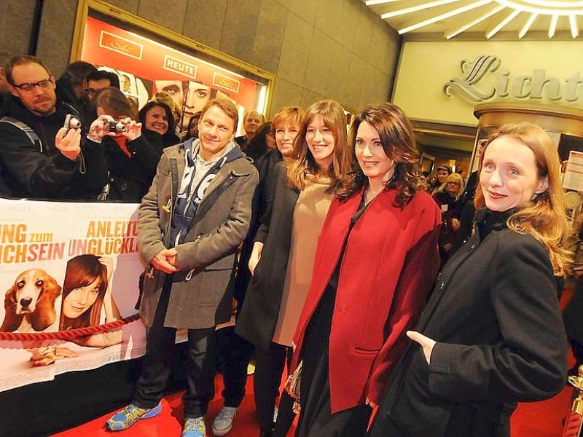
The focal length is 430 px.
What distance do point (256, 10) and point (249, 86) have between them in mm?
990

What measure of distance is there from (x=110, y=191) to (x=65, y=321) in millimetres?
706

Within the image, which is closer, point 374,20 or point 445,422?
point 445,422

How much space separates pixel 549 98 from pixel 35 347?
8.51m

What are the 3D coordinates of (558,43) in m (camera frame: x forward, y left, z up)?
(7.57, -4.67, 3.06)

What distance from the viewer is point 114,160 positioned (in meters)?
2.44

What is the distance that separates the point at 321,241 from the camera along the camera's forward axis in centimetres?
179

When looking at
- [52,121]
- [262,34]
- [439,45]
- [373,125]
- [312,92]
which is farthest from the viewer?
[439,45]

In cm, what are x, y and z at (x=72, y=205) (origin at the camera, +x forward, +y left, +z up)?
(203, 103, 6)

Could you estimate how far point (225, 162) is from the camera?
226 cm

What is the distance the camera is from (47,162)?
2014 millimetres

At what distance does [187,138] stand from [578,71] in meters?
7.13

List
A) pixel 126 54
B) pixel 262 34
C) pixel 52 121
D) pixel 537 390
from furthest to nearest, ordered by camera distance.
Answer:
1. pixel 262 34
2. pixel 126 54
3. pixel 52 121
4. pixel 537 390

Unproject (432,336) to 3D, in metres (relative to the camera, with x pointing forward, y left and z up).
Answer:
(1.24, -0.40, -0.34)

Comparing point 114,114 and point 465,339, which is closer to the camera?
point 465,339

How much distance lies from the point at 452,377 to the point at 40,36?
4.35 m

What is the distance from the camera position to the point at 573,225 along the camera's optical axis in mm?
4375

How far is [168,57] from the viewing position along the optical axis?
16.3 ft

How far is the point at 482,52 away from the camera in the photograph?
27.0ft

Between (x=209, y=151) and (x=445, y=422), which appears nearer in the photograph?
(x=445, y=422)

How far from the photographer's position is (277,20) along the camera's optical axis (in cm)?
623

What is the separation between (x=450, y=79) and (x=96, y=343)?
27.0ft

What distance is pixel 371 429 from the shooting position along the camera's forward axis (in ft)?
4.56
